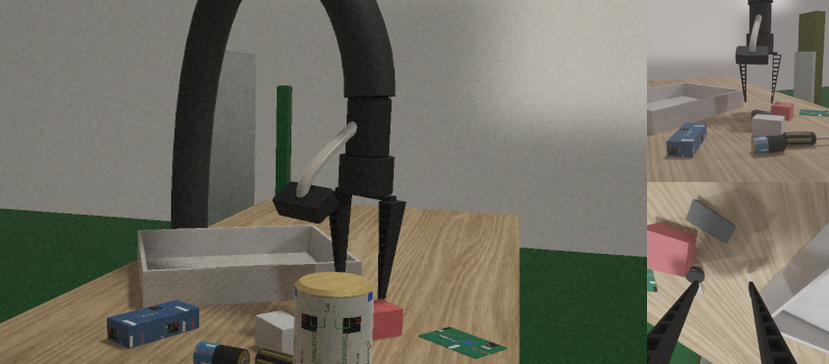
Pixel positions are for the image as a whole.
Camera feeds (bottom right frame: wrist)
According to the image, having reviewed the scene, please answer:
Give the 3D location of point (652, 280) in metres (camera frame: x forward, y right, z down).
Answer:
(0.159, -0.127, 0.011)

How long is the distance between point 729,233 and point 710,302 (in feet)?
0.412

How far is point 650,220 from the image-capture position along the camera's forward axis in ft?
0.390

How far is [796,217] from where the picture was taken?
0.126 metres

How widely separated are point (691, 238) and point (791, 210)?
0.371ft

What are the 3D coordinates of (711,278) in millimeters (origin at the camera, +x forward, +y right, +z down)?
(164, -40, 9)

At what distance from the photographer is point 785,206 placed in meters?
0.120

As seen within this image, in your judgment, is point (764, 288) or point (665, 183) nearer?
point (665, 183)

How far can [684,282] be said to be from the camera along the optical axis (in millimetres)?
166

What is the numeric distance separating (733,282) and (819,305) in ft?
0.528

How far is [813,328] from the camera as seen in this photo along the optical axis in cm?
23.5

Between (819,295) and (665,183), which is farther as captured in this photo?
(819,295)

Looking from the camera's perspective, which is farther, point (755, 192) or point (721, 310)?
point (721, 310)

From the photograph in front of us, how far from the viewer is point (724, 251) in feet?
0.468

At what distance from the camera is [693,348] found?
272 millimetres

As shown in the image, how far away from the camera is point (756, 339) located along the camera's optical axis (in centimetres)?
26.0

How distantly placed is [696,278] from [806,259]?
0.147 metres
